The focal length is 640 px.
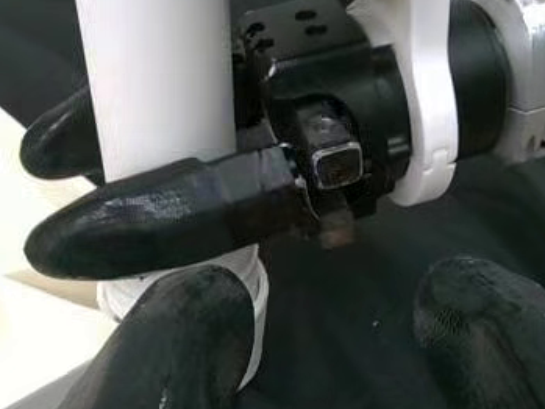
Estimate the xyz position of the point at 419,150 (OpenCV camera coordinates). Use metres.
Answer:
(0.038, -0.013, 0.163)

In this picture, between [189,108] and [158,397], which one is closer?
[158,397]

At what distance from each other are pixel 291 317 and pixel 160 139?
9.8cm

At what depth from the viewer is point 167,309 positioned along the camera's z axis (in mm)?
78

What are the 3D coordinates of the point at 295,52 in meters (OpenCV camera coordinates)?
(0.006, -0.038, 0.162)

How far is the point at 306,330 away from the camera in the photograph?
22.5 cm

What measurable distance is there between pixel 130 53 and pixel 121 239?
0.043m

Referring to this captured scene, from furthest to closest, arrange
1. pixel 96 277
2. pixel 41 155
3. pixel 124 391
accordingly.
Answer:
pixel 41 155 → pixel 96 277 → pixel 124 391

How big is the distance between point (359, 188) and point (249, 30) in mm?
54

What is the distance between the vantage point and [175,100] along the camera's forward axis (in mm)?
156

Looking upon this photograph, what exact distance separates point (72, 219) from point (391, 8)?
0.090m

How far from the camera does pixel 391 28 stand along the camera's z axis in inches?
6.29

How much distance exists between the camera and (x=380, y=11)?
0.160 meters

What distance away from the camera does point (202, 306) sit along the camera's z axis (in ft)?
0.271

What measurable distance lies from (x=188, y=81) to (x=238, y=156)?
0.023m

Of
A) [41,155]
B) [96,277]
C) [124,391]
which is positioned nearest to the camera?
[124,391]

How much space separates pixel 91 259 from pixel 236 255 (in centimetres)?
3.9

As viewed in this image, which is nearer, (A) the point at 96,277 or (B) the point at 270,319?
(A) the point at 96,277

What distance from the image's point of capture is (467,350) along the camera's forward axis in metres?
0.080

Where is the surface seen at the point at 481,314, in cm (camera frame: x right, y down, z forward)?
(2.6, 1.4, 7.8)

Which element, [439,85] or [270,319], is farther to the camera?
[270,319]

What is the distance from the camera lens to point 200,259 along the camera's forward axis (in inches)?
5.87

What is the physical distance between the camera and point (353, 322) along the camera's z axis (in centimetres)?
22.7
